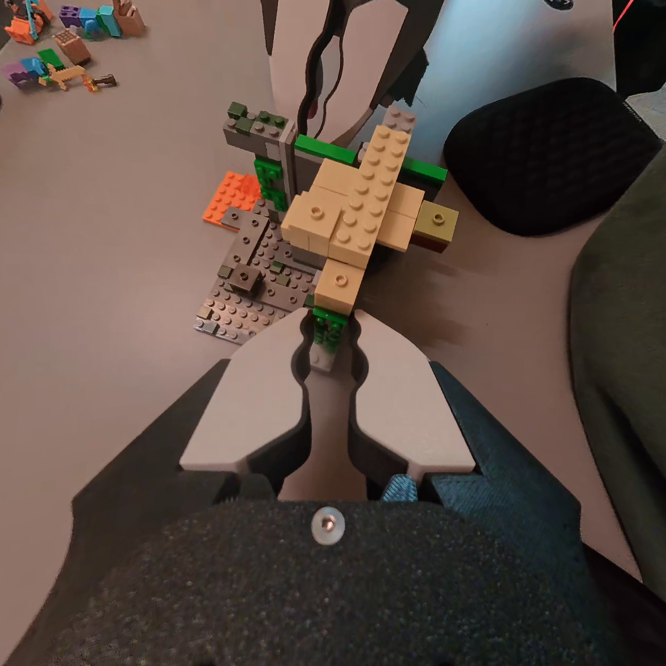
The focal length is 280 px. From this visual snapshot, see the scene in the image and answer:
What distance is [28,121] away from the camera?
0.752 feet

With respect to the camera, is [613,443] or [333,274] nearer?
[333,274]

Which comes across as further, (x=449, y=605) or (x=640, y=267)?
(x=640, y=267)

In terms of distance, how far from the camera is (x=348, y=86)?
0.16 metres

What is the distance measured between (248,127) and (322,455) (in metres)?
0.19

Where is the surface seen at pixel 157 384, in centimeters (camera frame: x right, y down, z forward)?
(-11.3, 3.3, 17.9)

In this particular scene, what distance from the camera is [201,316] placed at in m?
0.19

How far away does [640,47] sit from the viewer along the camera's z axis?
2.122 ft

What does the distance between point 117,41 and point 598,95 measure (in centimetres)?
44.4

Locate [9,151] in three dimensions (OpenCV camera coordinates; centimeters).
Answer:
(-25.5, -14.3, 22.0)

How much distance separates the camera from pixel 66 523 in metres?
0.15

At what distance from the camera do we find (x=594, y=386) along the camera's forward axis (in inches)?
7.09

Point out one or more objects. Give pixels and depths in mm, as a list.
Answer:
- tan roof [360, 212]: 108 mm
- orange plate [234, 194]: 219 mm
- grey studded baseplate [245, 310]: 196 mm

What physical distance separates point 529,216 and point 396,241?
17.0 centimetres

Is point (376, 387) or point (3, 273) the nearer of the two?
point (376, 387)

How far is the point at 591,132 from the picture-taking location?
238mm

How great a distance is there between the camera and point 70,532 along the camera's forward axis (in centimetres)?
15.4

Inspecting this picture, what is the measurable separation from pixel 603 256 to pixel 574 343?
2.46 inches
